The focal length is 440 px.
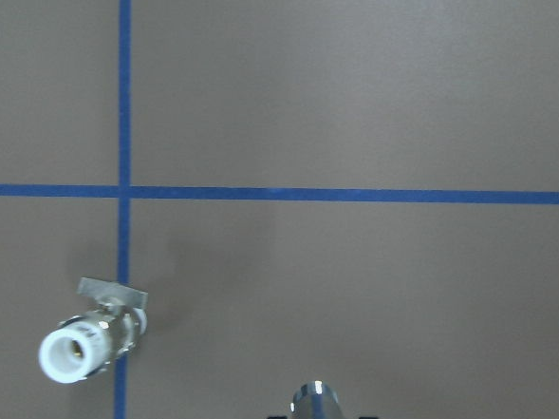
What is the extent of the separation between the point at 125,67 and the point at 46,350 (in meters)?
0.22

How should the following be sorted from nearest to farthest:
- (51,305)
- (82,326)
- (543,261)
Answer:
(82,326), (543,261), (51,305)

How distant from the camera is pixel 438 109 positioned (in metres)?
0.33

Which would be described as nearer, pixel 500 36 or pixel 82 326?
pixel 82 326

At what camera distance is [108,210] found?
13.84 inches

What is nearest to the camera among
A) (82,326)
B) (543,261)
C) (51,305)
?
(82,326)

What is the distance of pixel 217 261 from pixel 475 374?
0.700 ft

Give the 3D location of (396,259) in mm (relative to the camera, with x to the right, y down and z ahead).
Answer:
(89, 38, 333)

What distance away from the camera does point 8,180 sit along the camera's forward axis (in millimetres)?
359

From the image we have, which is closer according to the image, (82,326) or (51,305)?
(82,326)

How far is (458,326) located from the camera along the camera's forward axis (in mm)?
329

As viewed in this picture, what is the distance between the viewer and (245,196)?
34.3 cm

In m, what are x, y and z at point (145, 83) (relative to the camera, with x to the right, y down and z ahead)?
(-0.107, -0.101, 0.351)

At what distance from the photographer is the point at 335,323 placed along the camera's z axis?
33.6cm

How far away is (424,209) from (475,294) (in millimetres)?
74

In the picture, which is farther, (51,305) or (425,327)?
(51,305)

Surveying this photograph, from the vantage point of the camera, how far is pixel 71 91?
14.00 inches

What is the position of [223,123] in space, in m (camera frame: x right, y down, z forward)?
(-0.044, -0.067, 0.345)

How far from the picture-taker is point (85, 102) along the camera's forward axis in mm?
355

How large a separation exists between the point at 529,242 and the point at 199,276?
0.25 meters

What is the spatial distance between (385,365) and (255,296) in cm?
11.1

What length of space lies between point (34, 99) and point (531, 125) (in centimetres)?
39.2

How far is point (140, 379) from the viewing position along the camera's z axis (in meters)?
0.35
